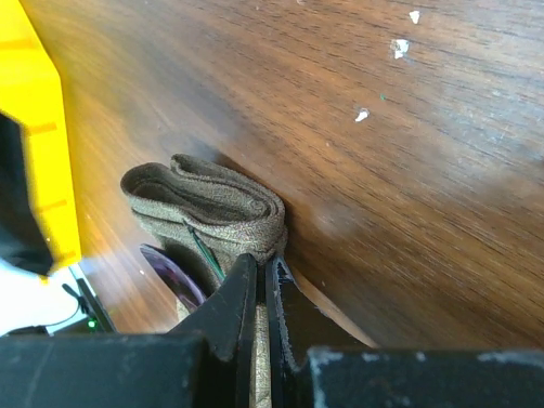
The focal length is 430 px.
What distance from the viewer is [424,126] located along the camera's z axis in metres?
0.09

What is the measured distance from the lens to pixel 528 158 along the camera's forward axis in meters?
0.08

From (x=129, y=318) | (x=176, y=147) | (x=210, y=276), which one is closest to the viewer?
(x=210, y=276)

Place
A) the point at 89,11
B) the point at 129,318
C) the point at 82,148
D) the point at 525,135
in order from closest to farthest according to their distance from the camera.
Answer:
the point at 525,135 → the point at 89,11 → the point at 82,148 → the point at 129,318

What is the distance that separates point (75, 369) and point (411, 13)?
87mm

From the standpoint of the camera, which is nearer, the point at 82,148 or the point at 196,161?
the point at 196,161

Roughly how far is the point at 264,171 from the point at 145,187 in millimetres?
54

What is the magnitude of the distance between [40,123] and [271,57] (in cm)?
31.3

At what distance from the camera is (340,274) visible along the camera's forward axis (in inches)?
5.28

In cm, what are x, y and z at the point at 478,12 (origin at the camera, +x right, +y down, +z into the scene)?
(3.7, -3.4, 7.7)

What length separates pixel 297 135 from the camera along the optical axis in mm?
129

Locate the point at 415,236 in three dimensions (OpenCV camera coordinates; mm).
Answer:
(35, 8, 105)

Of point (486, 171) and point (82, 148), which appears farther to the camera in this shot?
point (82, 148)

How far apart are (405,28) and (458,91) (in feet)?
0.06

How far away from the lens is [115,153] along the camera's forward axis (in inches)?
11.55

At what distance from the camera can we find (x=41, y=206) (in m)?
0.45

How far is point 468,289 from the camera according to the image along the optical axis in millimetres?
97

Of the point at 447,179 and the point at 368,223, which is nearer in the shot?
the point at 447,179

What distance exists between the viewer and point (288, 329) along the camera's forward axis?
8.4 centimetres

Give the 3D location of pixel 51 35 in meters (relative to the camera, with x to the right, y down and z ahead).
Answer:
(-0.172, -0.132, 0.329)

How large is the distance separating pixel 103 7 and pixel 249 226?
0.531 feet

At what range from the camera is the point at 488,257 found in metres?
0.09

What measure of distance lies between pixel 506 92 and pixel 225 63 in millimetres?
95
